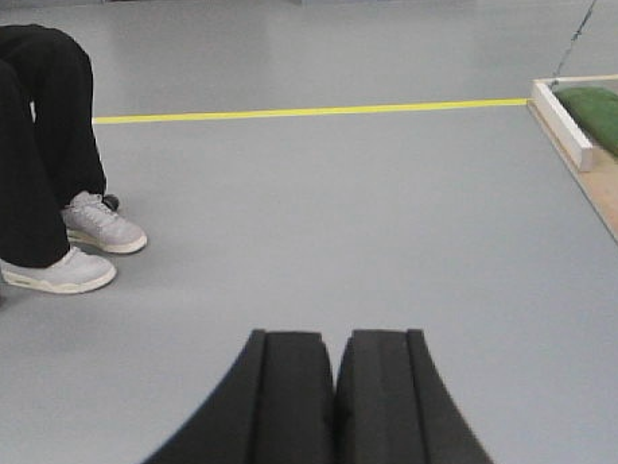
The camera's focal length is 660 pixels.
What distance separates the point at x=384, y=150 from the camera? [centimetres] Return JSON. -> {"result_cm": 213}
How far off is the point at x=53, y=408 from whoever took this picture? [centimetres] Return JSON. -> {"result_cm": 133}
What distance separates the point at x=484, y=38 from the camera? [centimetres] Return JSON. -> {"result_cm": 297}
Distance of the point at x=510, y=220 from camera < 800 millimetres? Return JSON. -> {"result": false}
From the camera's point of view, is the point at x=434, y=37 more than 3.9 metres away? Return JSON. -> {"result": false}
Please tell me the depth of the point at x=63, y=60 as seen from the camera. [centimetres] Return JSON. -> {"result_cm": 151}
